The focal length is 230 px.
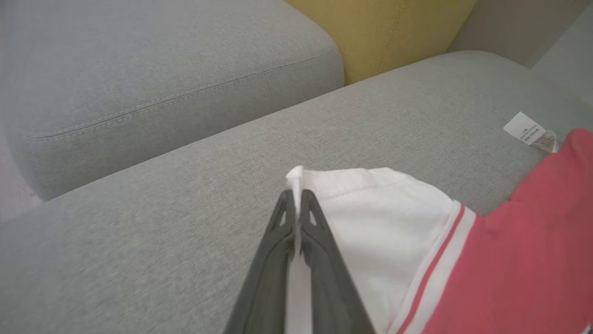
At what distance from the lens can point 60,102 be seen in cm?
25.9

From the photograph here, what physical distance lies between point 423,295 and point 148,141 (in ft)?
1.122

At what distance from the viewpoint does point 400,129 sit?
244 millimetres

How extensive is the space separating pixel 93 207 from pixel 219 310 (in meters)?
0.132

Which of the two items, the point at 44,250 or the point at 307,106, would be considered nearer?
the point at 44,250

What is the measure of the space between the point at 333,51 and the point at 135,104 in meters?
0.364

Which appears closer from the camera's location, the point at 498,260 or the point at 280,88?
the point at 498,260

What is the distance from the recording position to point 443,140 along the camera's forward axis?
9.32 inches

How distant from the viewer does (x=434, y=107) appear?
27.8 cm

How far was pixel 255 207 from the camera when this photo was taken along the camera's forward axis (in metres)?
0.174

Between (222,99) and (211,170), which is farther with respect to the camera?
(222,99)

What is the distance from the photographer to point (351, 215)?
142 mm

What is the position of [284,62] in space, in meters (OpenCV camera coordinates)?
(-0.020, -0.193, 0.381)

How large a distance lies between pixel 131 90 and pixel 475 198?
402 mm

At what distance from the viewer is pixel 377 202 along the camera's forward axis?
0.487 feet

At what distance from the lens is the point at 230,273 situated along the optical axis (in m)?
0.144

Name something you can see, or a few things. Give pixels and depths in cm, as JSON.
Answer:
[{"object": "small white label", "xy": [528, 130], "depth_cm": 26.5}]

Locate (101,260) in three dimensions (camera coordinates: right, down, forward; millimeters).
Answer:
(-129, 55, 145)
